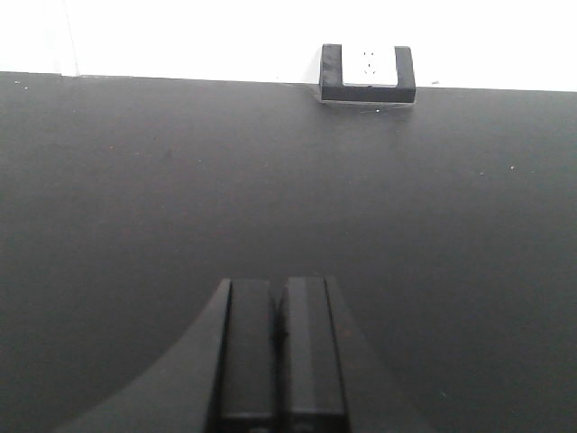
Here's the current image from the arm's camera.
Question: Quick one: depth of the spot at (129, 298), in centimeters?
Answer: 31.8

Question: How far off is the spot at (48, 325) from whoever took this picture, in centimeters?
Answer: 29.4

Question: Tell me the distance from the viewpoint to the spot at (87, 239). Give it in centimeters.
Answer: 37.9

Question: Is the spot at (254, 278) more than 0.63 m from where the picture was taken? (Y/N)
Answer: N.

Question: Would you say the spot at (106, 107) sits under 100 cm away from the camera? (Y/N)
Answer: Y.

